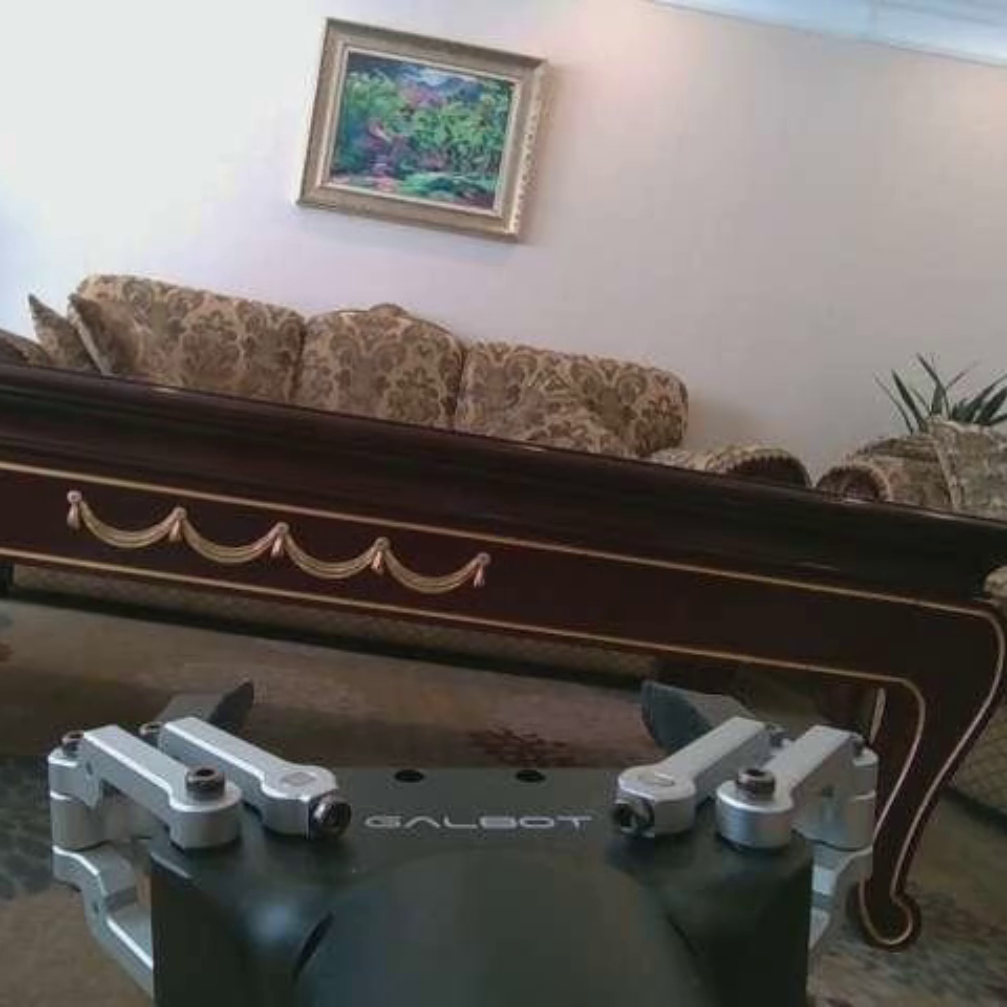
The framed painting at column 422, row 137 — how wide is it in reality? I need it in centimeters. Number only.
77.7
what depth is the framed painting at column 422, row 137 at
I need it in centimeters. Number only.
289.7
